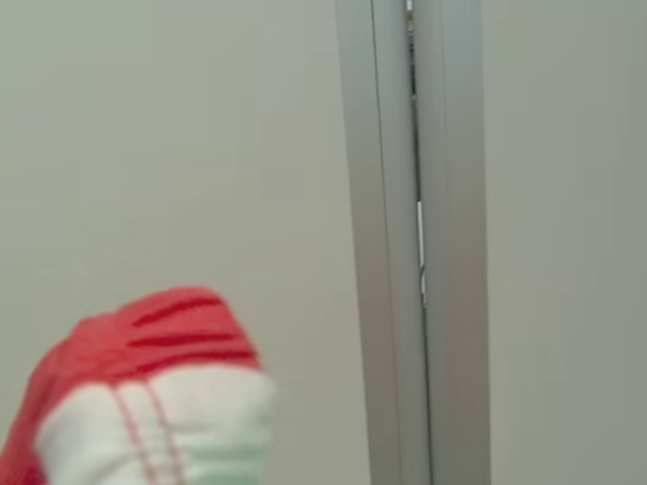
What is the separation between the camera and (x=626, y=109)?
38.5cm

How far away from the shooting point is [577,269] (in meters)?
0.397

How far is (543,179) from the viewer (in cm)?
39.4

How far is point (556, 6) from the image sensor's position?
1.255ft

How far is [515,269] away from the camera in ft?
1.329

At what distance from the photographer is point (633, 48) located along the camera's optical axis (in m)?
0.381

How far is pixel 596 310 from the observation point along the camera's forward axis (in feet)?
1.306

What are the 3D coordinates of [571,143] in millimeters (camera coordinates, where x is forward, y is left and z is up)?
(390, -120, 48)

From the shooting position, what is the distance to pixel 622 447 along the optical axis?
0.409m

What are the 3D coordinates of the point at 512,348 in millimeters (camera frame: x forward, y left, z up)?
(408, -101, -59)

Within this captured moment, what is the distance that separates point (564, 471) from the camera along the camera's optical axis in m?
0.414

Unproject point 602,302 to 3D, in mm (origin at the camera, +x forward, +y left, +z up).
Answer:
(397, -142, -33)
